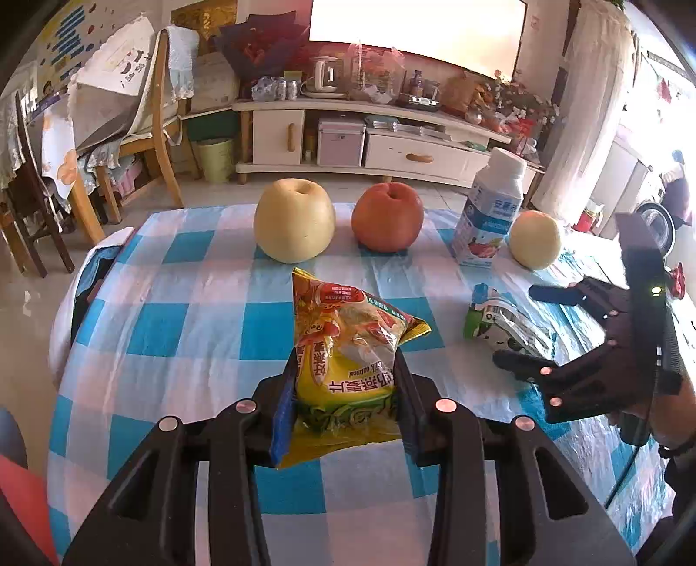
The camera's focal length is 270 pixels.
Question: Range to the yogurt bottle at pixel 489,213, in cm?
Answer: 23.7 cm

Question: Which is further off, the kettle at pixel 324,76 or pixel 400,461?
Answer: The kettle at pixel 324,76

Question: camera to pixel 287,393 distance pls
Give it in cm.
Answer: 8.5 cm

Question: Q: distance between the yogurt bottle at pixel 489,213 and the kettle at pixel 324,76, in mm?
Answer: 1170 mm

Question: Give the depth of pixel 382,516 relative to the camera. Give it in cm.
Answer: 12.1 cm

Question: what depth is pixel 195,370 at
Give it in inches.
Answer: 6.8 in

